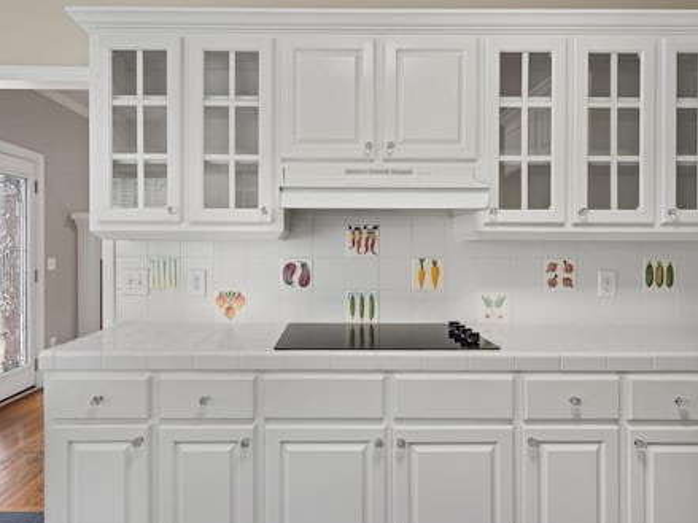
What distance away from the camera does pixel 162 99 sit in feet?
7.19

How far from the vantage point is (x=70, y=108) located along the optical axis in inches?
203

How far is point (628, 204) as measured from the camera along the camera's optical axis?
7.43 feet

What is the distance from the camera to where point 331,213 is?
2534mm

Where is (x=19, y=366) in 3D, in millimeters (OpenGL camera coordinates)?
(-2686, -854, -4637)

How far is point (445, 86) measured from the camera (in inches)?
87.0

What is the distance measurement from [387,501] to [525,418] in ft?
1.72

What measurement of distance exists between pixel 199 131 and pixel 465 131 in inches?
40.1

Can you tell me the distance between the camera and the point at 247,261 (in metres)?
2.53

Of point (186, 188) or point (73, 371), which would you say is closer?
point (73, 371)

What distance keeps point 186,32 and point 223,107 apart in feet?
1.01

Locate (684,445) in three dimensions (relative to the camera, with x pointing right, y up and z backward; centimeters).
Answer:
(109, -60, -193)

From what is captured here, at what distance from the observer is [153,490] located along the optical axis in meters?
1.87

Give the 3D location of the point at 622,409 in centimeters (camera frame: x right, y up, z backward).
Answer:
(89, -48, -192)

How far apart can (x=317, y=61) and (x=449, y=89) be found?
1.69 feet

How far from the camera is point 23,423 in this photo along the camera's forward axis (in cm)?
397

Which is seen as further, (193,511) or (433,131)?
(433,131)

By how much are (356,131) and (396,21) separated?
437mm

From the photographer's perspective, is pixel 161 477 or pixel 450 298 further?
pixel 450 298

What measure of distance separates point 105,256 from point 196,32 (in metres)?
1.03

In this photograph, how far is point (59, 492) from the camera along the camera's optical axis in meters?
1.85
